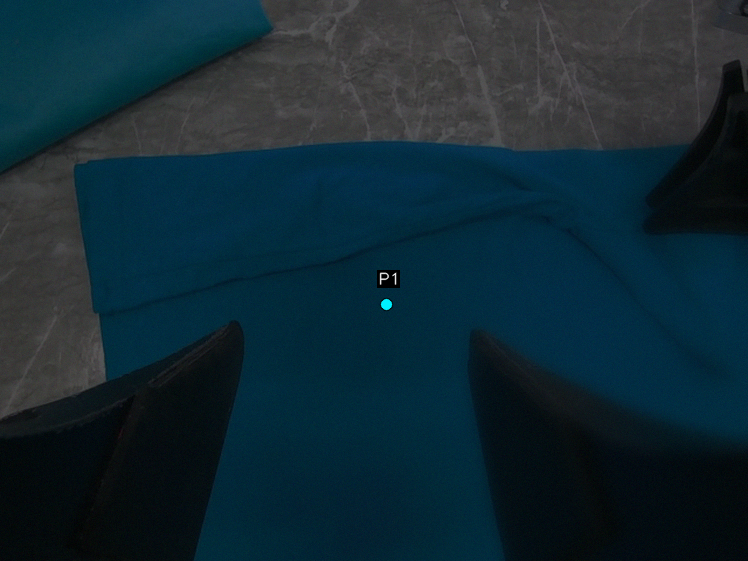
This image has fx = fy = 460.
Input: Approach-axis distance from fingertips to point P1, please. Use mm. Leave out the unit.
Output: 123
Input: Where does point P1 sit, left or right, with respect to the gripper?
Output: right
